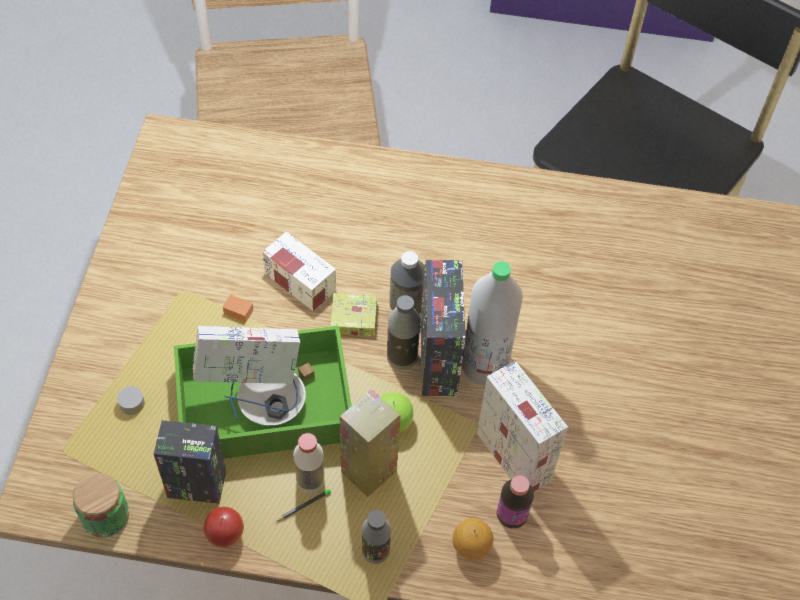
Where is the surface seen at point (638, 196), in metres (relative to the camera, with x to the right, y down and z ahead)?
(0.495, -0.215, 2.451)

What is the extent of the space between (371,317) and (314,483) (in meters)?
0.36

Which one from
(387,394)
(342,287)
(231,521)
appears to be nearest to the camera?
(231,521)

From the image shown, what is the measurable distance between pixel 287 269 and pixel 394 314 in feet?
0.86

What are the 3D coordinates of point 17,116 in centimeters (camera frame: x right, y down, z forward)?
(-113.0, -54.2, 348.8)

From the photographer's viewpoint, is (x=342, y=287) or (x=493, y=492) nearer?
(x=493, y=492)

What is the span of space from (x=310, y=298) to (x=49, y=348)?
1.10 metres

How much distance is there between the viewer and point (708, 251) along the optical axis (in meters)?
2.38

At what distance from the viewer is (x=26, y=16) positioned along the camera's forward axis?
3.72 m

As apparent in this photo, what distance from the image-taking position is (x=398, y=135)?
3491 mm

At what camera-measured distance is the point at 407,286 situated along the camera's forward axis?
7.156 feet

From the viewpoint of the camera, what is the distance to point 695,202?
2447 millimetres

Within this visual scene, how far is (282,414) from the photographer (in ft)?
6.91

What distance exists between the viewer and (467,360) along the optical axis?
7.075 ft

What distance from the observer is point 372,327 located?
221.8cm

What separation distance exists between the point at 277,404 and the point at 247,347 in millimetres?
149

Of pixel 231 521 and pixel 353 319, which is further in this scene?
pixel 353 319
